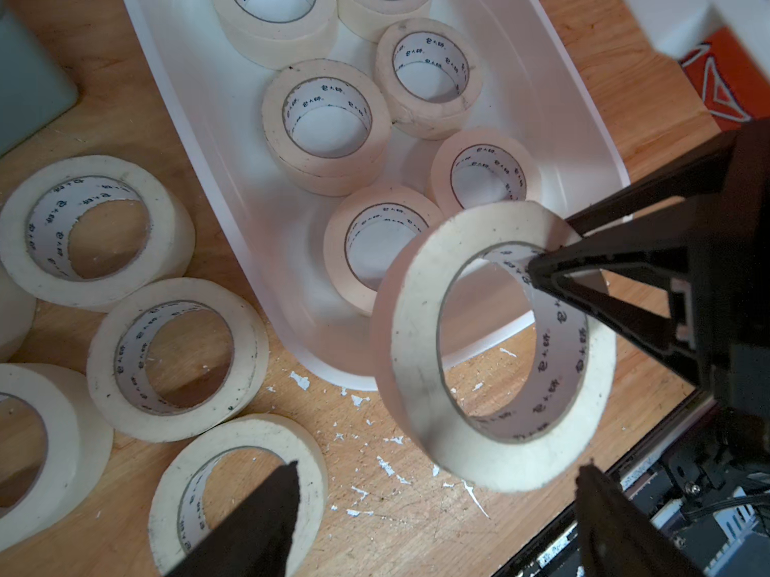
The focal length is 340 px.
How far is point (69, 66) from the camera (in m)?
0.262
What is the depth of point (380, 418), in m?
0.281
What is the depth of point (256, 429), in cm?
23.2
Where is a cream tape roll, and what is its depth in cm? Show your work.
Pixel: (126, 397)
Endpoints: (139, 290), (212, 426)
Span in the image = √((212 - 139)² + (426 - 290)²) = 154 px
True span ≈ 9.8 cm
Depth = focal length × true span / span in the image = 340 × 9.8 / 154 = 21.6 cm
